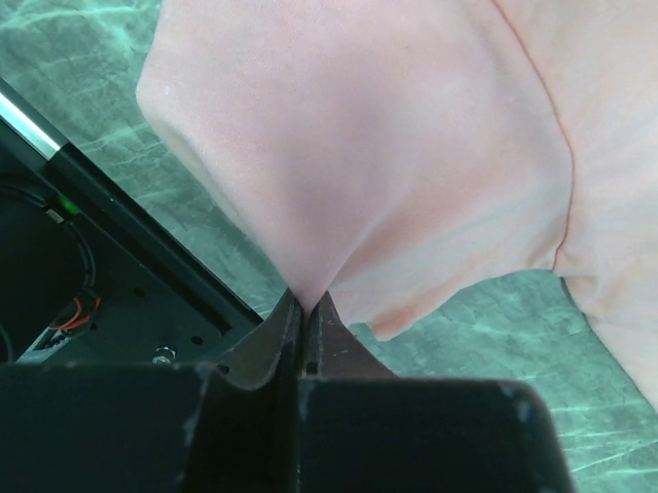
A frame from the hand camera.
point <165, 261> distance from viewpoint	201 mm
point <454, 101>–point <165, 261> distance	153 mm
sensor-to-point <183, 92> distance	148 mm
straight-line distance point <312, 213> to point <183, 92>	66 mm
